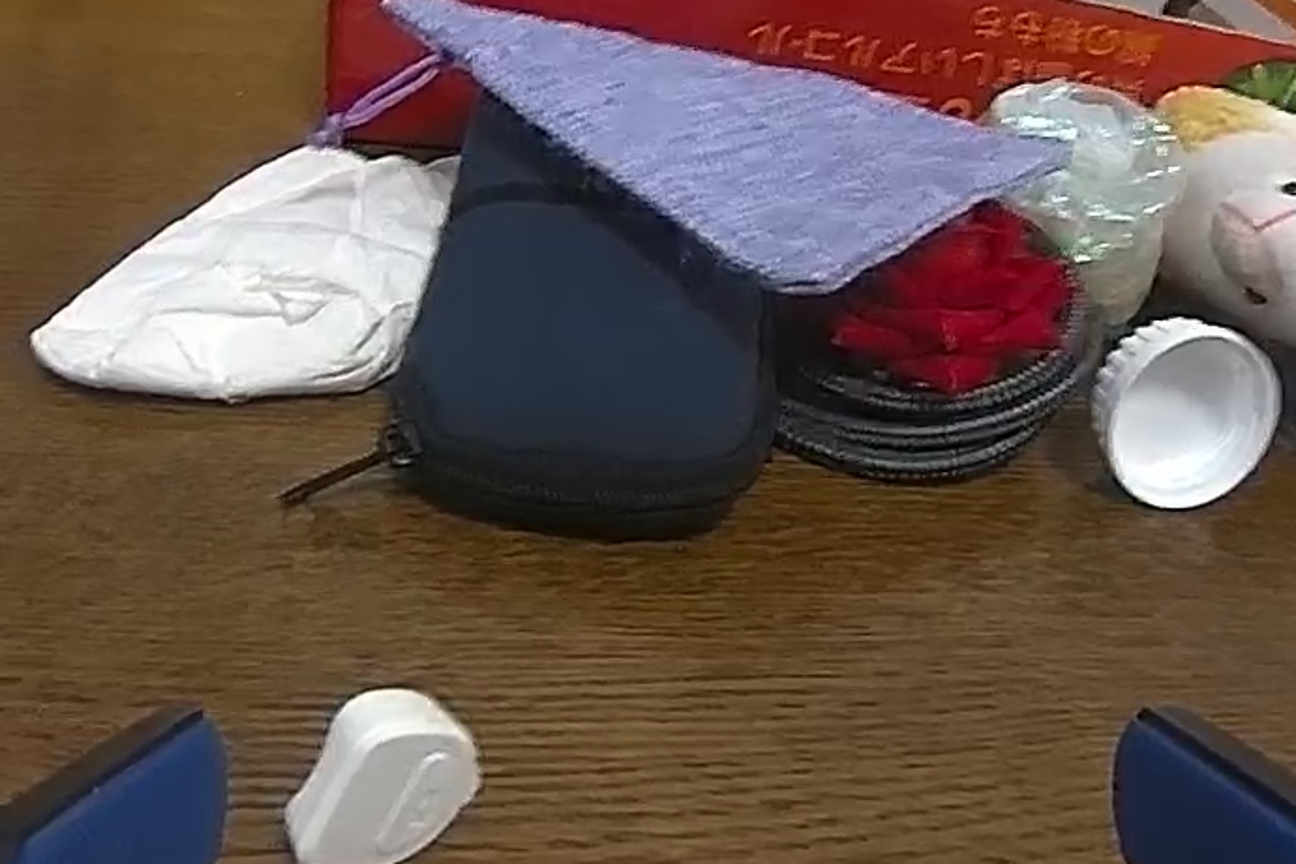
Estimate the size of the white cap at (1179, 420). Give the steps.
Actual size ≈ 4.3 cm
Opposite edges: (1145, 507), (1218, 326)
Size in pixels = √((1218 - 1145)² + (507 - 326)²) = 195 px
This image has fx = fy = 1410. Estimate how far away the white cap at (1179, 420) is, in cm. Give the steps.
Depth = focal length · actual size / size in pixels = 1410 · 4.3 / 195 = 31.1 cm
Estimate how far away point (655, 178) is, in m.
0.279
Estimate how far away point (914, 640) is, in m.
0.252
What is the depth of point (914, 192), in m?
0.282
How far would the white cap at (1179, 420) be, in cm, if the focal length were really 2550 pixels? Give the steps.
Depth = focal length · actual size / size in pixels = 2550 · 4.3 / 195 = 56.2 cm
